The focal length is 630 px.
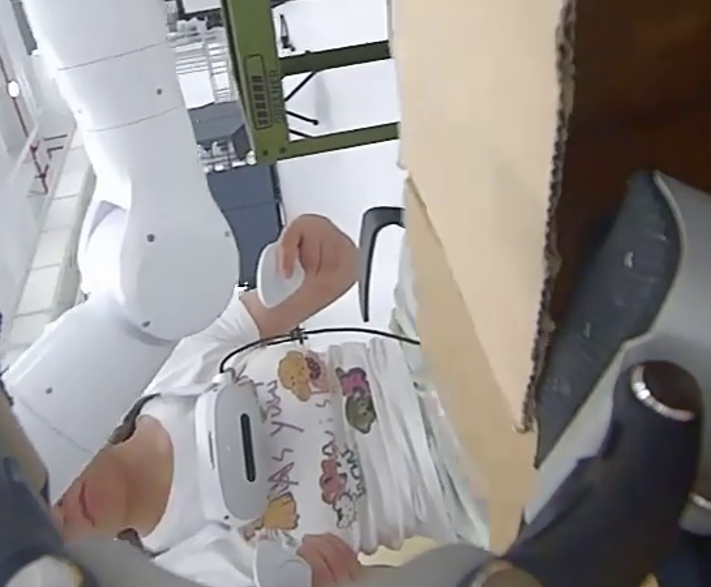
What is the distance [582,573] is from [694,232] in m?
0.05

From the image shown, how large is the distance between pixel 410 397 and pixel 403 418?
2.7 centimetres

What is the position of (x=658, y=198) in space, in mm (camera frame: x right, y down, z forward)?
(44, -14, 93)

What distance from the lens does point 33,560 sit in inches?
2.56

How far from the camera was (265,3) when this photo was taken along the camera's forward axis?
74.0 cm

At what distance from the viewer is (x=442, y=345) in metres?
0.24

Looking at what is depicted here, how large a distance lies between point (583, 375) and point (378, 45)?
116.7cm

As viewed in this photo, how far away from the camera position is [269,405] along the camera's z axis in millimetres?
843

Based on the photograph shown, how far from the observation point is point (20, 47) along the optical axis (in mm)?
6421

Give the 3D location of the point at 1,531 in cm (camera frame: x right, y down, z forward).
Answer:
(-3.8, 2.5, 6.7)

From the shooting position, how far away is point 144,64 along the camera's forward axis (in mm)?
424

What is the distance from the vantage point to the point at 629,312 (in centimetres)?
8.8

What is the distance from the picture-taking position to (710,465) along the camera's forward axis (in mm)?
87

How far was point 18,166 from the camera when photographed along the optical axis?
265.22 inches

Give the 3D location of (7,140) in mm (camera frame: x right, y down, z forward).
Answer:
(-3997, -1691, 6588)

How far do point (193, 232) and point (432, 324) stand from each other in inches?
12.01
